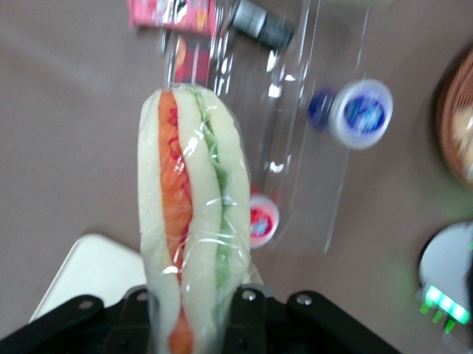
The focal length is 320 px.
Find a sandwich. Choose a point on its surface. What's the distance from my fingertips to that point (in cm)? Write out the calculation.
Where the fingertips would meet: at (203, 268), depth ≈ 15.5 cm
Sandwich: at (193, 173), depth ≈ 13.0 cm
Forward = object depth - fingertip depth = 13.0 - 15.5 = -2.5 cm
Right of the fingertips ≈ -0.3 cm
Down from the fingertips ≈ -4.7 cm
Total distance = √(forward² + right² + down²) = √((-2.5)² + (-0.3)² + (-4.7)²) = 5.3 cm
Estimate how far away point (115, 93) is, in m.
0.49
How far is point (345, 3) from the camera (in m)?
0.50
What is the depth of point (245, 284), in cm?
11.9
